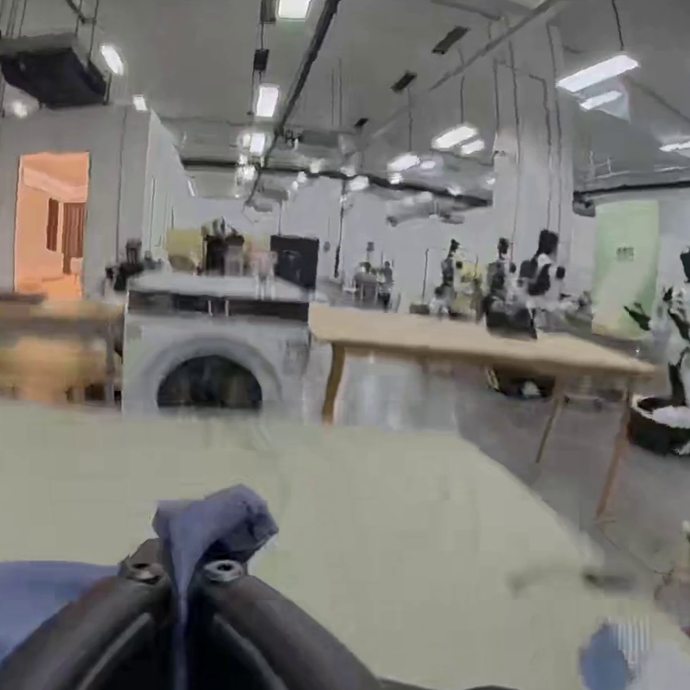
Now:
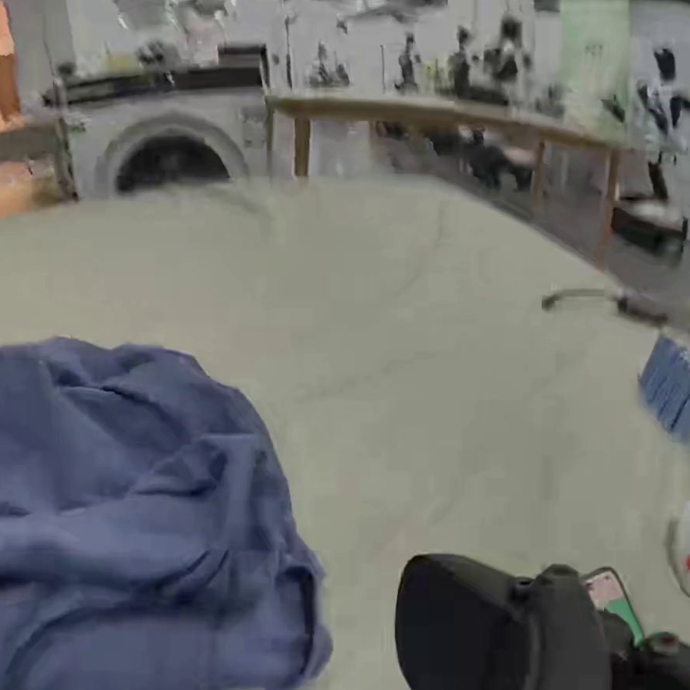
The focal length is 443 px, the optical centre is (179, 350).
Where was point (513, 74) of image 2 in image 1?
[545, 287]
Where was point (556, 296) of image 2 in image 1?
[527, 579]
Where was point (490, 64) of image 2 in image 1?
[525, 276]
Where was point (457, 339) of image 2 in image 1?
[419, 632]
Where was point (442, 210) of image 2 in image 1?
[448, 474]
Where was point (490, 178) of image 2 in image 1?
[513, 390]
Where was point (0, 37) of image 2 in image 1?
[78, 184]
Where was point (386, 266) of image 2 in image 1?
[380, 549]
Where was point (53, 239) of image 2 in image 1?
[96, 459]
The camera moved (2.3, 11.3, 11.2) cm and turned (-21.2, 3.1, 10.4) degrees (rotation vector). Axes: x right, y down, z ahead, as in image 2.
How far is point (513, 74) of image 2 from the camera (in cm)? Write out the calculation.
Match in image 1: (545, 287)
Lens distortion: too large to triangulate
Depth ≈ 251.1 cm
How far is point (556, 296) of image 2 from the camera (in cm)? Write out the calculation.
Match in image 1: (527, 579)
Lens distortion: too large to triangulate
Depth ≈ 41.7 cm
